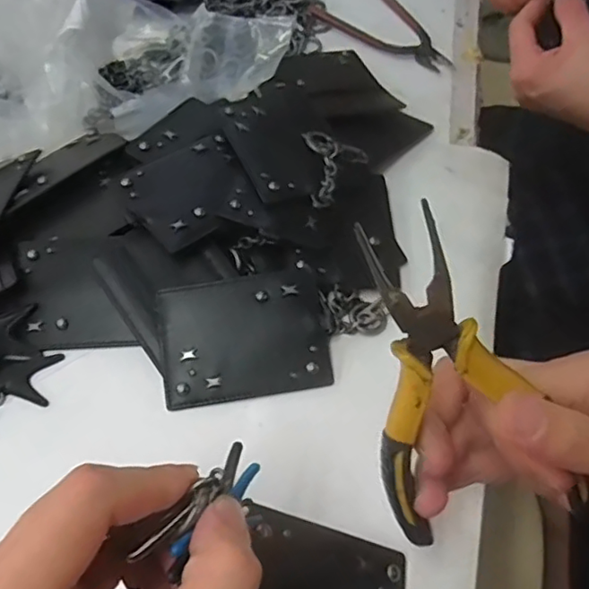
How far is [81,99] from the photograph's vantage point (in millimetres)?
485

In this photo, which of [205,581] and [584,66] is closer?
[205,581]

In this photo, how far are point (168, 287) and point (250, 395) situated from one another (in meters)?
0.089

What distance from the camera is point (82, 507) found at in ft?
0.555

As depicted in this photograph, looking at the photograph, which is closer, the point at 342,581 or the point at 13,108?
the point at 342,581

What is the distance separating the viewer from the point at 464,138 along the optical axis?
49.4cm

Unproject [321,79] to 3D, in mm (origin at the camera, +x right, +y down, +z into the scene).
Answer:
(23, -185, 517)

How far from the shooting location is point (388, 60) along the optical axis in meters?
0.563

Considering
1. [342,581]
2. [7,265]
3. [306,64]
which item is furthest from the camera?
[306,64]

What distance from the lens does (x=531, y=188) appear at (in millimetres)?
720

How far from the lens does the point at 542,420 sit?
213 mm

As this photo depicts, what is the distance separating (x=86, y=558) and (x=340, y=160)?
0.313 metres

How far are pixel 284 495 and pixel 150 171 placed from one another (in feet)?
0.762

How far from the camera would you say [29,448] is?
339 mm

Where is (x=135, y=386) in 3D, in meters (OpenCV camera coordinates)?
(-0.097, 0.056, 0.357)

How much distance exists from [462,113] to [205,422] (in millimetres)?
342

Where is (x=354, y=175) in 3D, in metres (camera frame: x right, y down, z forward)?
(0.041, -0.082, 0.416)

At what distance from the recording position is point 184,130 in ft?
1.419

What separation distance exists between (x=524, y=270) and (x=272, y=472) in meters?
0.486

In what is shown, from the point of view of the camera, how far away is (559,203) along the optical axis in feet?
2.352

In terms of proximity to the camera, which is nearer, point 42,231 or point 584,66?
point 42,231

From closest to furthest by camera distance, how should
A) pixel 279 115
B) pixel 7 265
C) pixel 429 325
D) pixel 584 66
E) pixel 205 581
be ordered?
1. pixel 205 581
2. pixel 429 325
3. pixel 7 265
4. pixel 279 115
5. pixel 584 66

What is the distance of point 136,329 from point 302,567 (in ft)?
0.601
